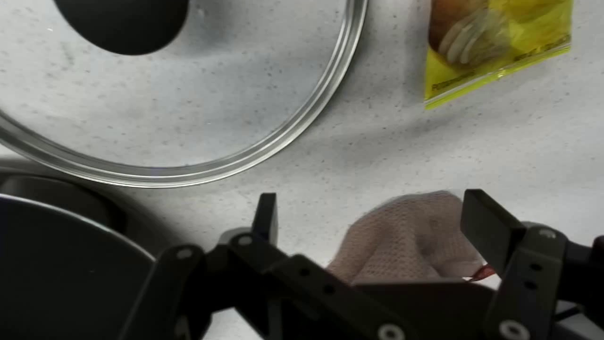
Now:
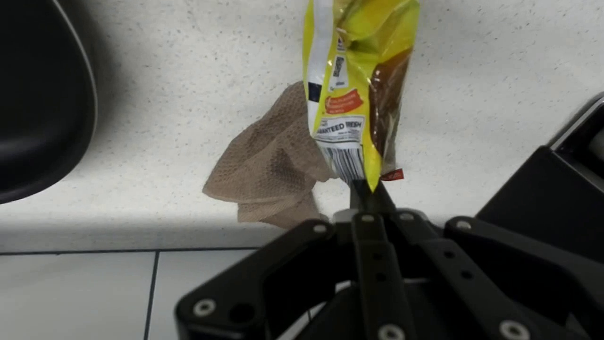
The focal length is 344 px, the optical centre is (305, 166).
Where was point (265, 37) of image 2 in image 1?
[317, 197]
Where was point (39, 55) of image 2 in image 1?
[140, 280]
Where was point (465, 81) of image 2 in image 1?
[523, 162]
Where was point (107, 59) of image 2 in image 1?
hidden
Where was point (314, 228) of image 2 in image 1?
on the gripper
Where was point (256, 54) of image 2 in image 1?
[313, 212]
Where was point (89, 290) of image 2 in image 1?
out of view
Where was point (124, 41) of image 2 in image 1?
[201, 243]
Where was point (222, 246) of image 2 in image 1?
out of view
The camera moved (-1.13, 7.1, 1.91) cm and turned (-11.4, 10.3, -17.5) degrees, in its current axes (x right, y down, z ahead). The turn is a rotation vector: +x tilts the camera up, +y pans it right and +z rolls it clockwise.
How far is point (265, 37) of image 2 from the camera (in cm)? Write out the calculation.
Match in image 1: (317, 197)
Lens distortion: small
Corrected for the turn = (317, 197) rotated by (11.4, -10.3, 17.5) degrees = (256, 122)
Parallax in y = 122 - 37 = 85 px
Pixels from centre = 122 - 166 = -44 px
Depth = (focal length * move down - pixels from centre * move ahead) / parallax = (344 * 7.1 - (-44) * 1.91) / 85 = (2442.4 - (-84.04)) / 85 = 2526.44 / 85 = 29.7 cm
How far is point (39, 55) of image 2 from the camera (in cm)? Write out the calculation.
Match in image 1: (140, 280)
Lens distortion: small
Corrected for the turn = (140, 280) rotated by (11.4, -10.3, 17.5) degrees = (44, 149)
Parallax in y = 149 - 55 = 94 px
Pixels from centre = 149 - 166 = -17 px
Depth = (focal length * move down - pixels from centre * move ahead) / parallax = (344 * 7.1 - (-17) * 1.91) / 94 = (2442.4 - (-32.47)) / 94 = 2474.87 / 94 = 26.3 cm
